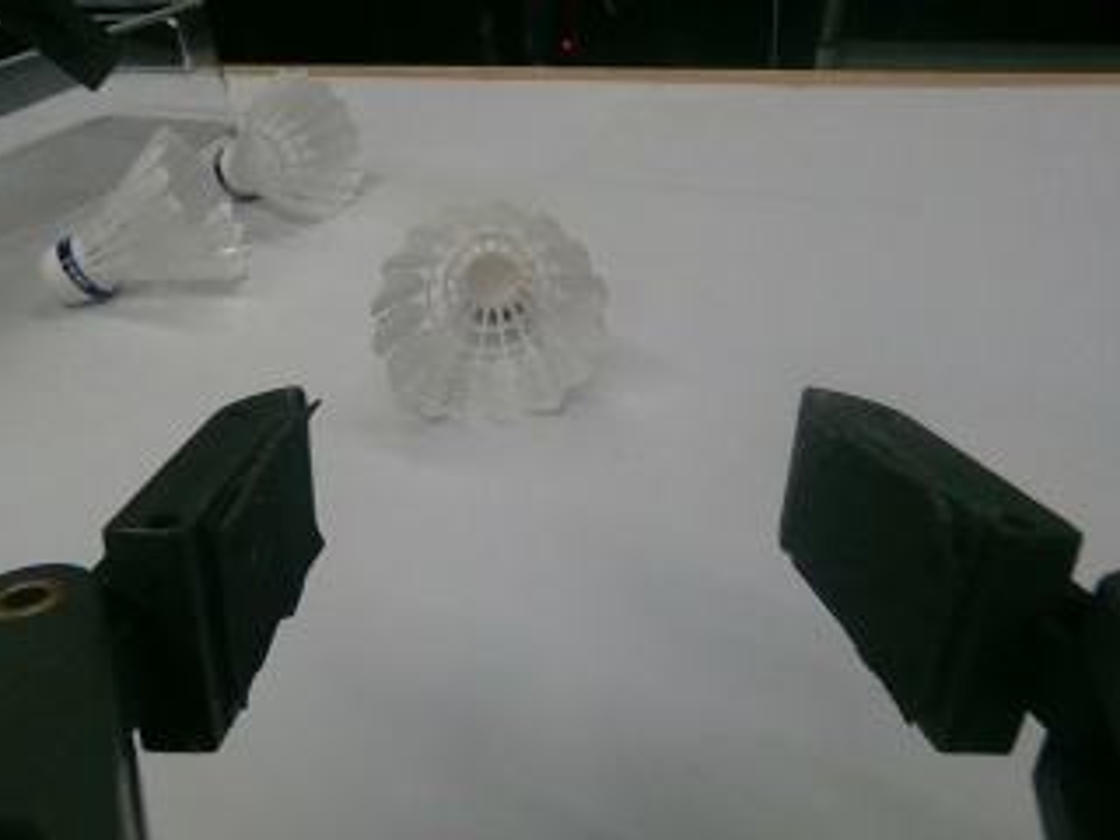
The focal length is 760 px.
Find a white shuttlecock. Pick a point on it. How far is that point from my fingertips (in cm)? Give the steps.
Where the fingertips would meet: pixel (548, 478), depth ≈ 11.2 cm
White shuttlecock: pixel (491, 299), depth ≈ 22.2 cm
Forward = object depth - fingertip depth = 22.2 - 11.2 = 11.0 cm
Right of the fingertips ≈ -0.8 cm
Down from the fingertips ≈ -4.4 cm
Straight-line distance = sqrt(forward^2 + right^2 + down^2) = sqrt(11.0^2 + (-0.8)^2 + (-4.4)^2) = 11.9 cm
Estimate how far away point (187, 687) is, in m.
0.073
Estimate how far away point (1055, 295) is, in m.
0.239
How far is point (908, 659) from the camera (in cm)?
7.9
